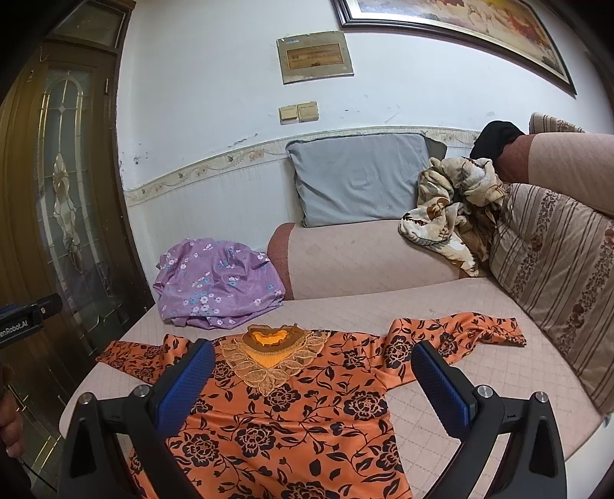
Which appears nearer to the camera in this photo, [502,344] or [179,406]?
[179,406]

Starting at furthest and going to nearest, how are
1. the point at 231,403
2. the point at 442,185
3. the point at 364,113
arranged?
the point at 364,113 → the point at 442,185 → the point at 231,403

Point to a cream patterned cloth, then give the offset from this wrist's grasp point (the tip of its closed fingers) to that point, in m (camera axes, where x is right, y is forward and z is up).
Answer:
(449,207), offset (0.497, 0.594, 0.262)

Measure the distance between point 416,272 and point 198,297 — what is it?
2.372ft

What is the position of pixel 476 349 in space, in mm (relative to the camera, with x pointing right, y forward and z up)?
(375, 414, -180)

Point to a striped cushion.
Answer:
(556, 261)

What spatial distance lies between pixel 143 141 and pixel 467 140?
5.566ft

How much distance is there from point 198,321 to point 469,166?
105.4cm

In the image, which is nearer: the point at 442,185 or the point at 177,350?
the point at 177,350

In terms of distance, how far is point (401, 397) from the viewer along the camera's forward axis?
1.198 ft

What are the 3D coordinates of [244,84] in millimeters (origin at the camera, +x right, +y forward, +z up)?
(-312, 817, 867)

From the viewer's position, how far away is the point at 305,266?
0.800m

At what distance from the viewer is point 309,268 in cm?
79.7

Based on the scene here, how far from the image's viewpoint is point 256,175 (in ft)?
3.214

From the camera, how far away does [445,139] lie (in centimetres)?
83.5

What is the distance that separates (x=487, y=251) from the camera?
67.0cm

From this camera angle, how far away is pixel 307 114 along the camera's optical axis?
0.867m

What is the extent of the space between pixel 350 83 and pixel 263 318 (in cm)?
103.0

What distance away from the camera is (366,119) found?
2.799 ft

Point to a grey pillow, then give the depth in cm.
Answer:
(360, 176), 84.2 cm
